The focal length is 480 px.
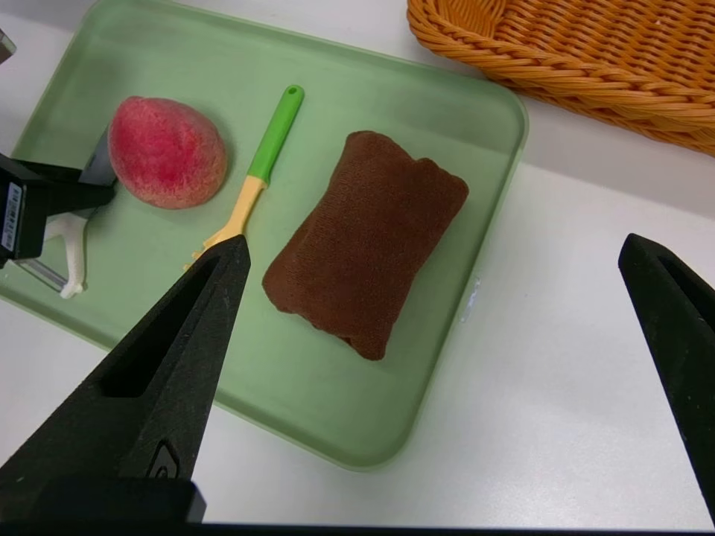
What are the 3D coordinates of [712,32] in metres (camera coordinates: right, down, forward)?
(0.233, -0.155, 0.300)

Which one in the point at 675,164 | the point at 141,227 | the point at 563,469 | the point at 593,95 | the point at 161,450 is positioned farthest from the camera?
the point at 141,227

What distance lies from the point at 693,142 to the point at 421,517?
28.3 centimetres

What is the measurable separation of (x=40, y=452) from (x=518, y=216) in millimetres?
296

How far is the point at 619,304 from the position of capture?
0.286m

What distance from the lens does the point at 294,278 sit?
0.278m

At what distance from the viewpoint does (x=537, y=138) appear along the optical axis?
1.063ft

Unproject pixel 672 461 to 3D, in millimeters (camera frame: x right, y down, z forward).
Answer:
(180, 110, 260)

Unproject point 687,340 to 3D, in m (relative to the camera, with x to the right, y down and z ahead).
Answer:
(0.059, 0.013, 0.082)

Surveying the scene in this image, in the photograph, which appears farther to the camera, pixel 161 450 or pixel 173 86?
pixel 173 86

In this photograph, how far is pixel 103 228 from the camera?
0.387m

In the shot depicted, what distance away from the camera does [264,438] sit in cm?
32.0

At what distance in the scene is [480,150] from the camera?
1.076 feet

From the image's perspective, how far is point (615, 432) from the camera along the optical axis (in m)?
0.271

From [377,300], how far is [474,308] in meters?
0.074

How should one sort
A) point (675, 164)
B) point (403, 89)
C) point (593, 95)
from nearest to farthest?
point (593, 95) < point (675, 164) < point (403, 89)

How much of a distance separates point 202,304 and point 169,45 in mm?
394

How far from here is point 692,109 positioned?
0.717 ft

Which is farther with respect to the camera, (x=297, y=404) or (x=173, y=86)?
(x=173, y=86)

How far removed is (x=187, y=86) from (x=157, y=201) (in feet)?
0.394

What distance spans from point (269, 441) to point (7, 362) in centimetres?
22.0

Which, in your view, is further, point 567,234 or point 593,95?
point 567,234

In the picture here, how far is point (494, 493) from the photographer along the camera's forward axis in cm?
27.9
